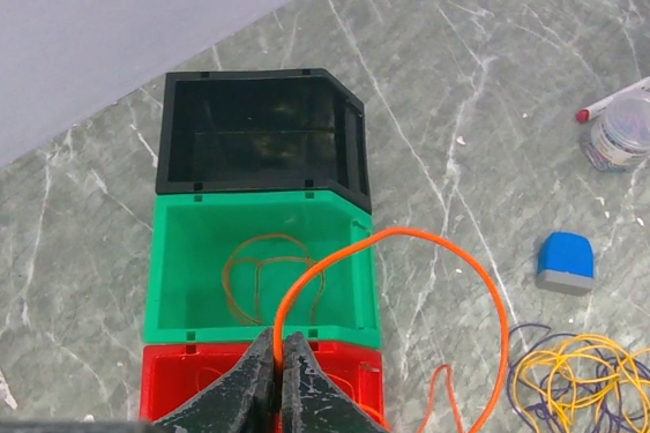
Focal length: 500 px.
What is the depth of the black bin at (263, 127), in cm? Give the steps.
Physical span ≈ 18.2 cm
Edge pixels: (162, 124), (363, 143)
Apparent span = sqrt((363 - 162)^2 + (143 - 124)^2) = 202 px
Distance from the camera = focal length * physical span / apparent span = 500 * 18.2 / 202 = 45.0 cm
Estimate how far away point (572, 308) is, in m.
0.450
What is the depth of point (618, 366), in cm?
43.0
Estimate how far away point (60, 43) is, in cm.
44.2
